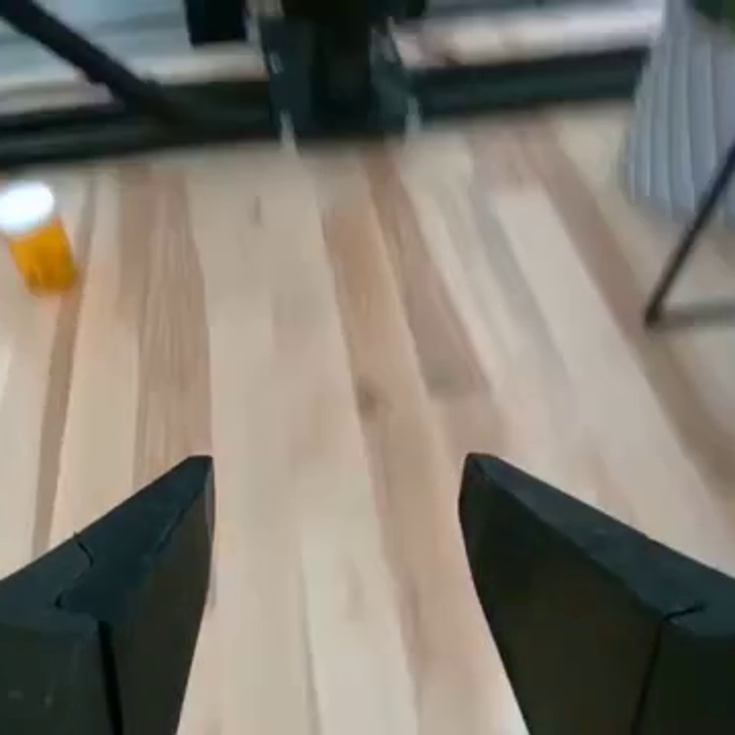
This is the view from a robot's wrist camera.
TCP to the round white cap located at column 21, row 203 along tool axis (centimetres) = 36
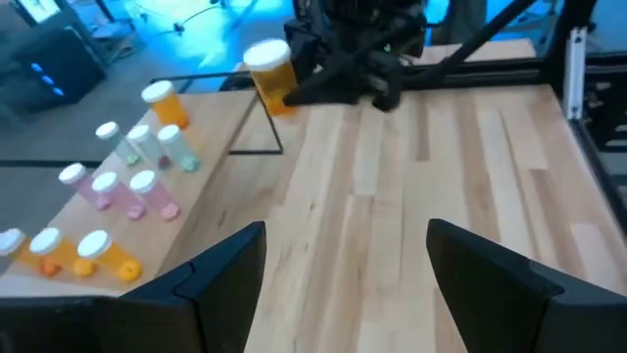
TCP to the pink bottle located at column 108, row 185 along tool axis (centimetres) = 22
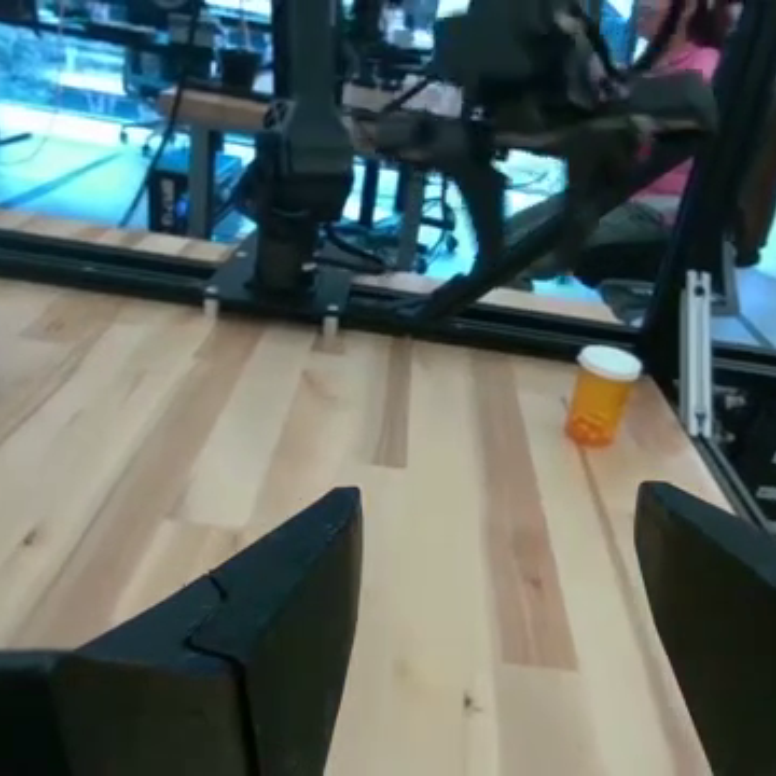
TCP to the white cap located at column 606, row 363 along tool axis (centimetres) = 40
